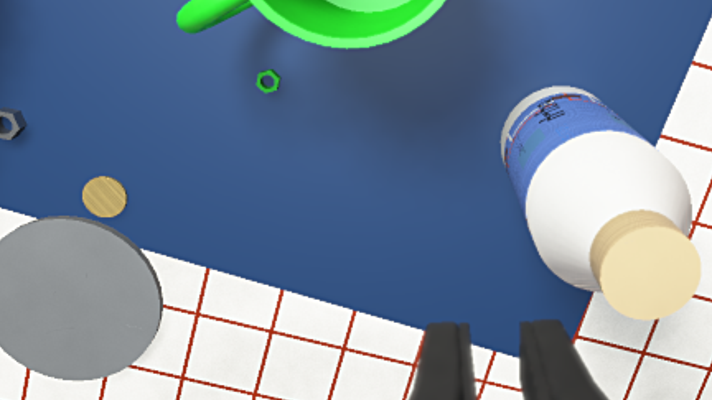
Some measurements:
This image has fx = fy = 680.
<question>Is the bottle located at [602, 203] within 0.9 in of the gripper's line of approach?
A) No
B) Yes</question>
<answer>A</answer>
<question>How far should you strafe to line up with the nut located at [266, 88]?
A) right: 3 in
B) left: 3 in</question>
<answer>B</answer>
<question>State the lateral offset of the coin located at [104, 196] with respect to the gripper tips.
A) right: 7 in
B) left: 7 in</question>
<answer>B</answer>
<question>Compute the lateral displacement of the coaster located at [70, 298] from the center of the fingertips.
A) right: 7 in
B) left: 7 in</question>
<answer>B</answer>
<question>Is the spot at [83, 313] right of the gripper or left of it?
A) left
B) right</question>
<answer>A</answer>
<question>If we only count the gripper's forward direction, how far is the coin located at [104, 196] from the fingertips?
A) 8 in
B) 6 in</question>
<answer>A</answer>
